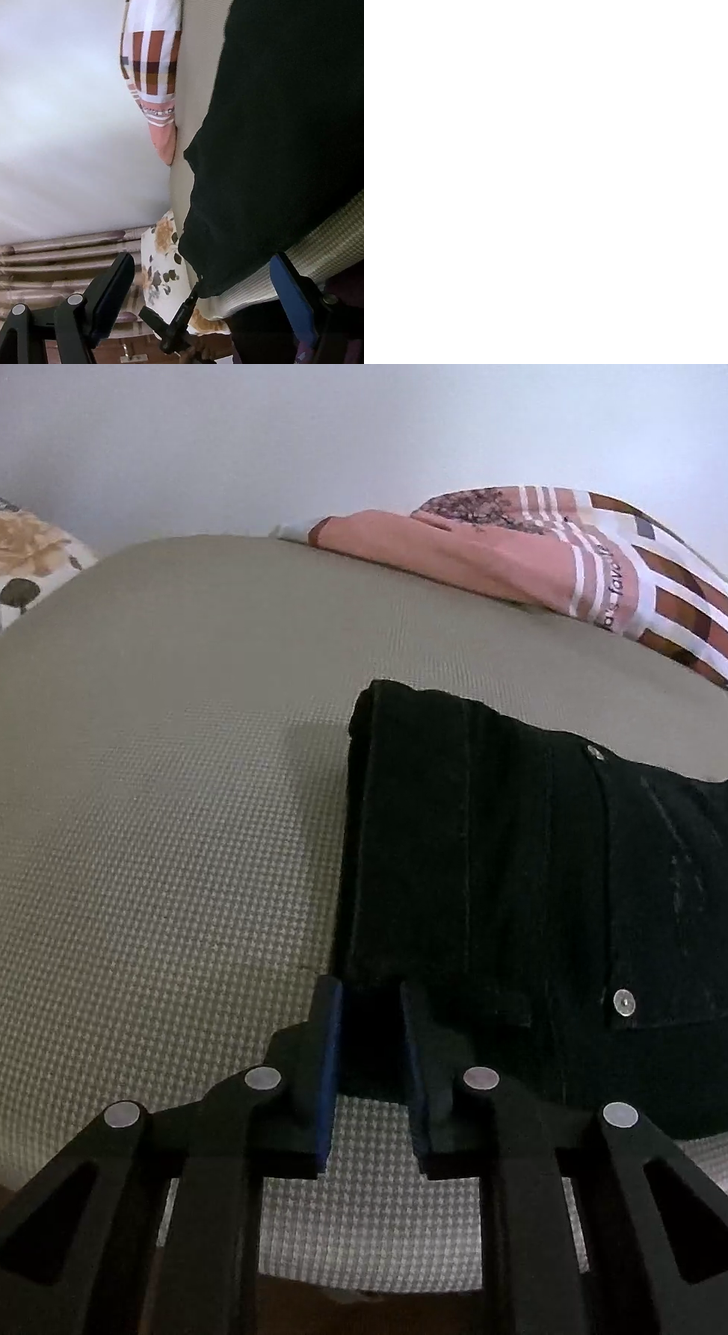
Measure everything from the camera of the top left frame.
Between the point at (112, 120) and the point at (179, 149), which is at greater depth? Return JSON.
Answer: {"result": "point at (112, 120)"}
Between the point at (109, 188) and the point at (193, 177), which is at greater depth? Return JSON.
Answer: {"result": "point at (109, 188)"}
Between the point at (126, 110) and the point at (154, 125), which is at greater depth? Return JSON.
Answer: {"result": "point at (126, 110)"}
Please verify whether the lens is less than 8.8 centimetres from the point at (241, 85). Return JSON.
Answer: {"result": false}
